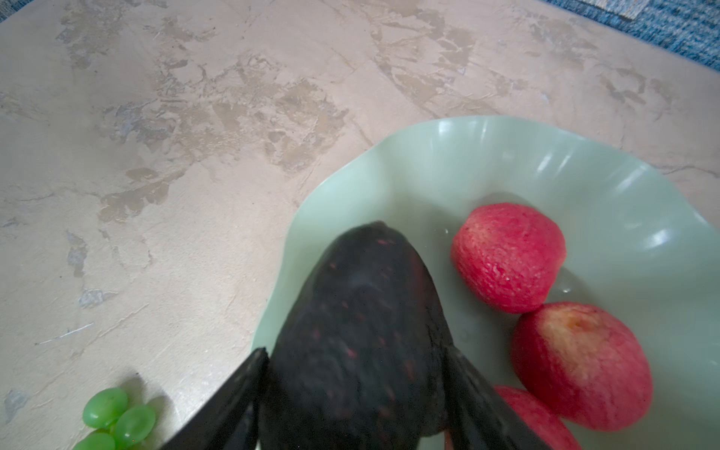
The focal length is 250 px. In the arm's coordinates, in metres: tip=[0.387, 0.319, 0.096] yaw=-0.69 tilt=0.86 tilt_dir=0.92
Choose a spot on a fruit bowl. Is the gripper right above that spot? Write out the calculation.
Fruit bowl: pixel (641, 267)
Where the gripper would land: (353, 366)
Error right in the picture ≈ 0.155 m
Error up in the picture ≈ 0.040 m
Picture right, in the arm's axes = (cos(yaw), sin(yaw)) = (cos(-0.69), sin(-0.69)) = (0.771, -0.637)
Picture up, in the arm's axes = (-sin(yaw), cos(yaw)) = (0.637, 0.771)
Move = error right · picture right + error up · picture up = 0.155 · (0.771, -0.637) + 0.040 · (0.637, 0.771) = (0.145, -0.068) m
Target = tip + move = (0.387, 0.319) + (0.145, -0.068) = (0.532, 0.251) m
Length of the move = √(0.145² + (-0.068)²) = 0.160 m
Lined up (within 0.02 m)? 0.160 ≥ 0.02, so no
